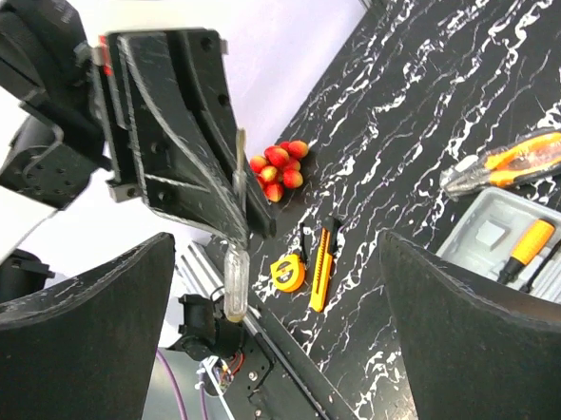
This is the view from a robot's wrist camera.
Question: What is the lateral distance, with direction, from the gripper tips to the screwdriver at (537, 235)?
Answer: Should be 29.4 cm to the right.

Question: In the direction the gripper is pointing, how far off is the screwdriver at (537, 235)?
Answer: Roughly 15.2 cm ahead of the tips.

